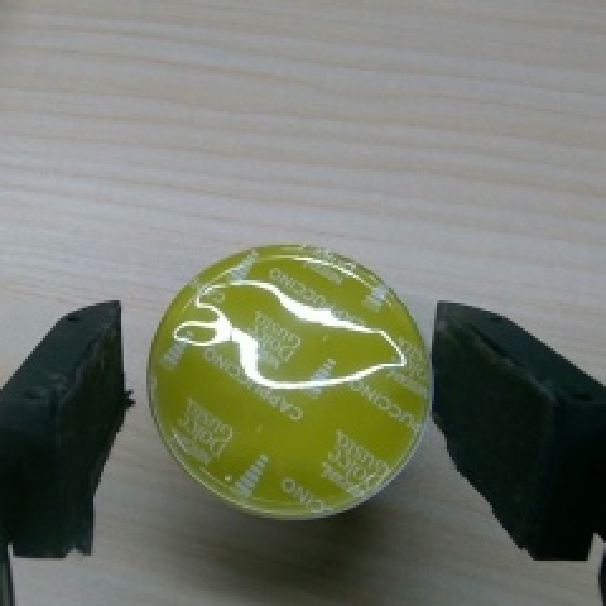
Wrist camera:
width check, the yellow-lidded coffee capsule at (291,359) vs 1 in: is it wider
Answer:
yes
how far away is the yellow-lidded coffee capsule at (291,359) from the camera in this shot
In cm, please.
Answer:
8.5 cm
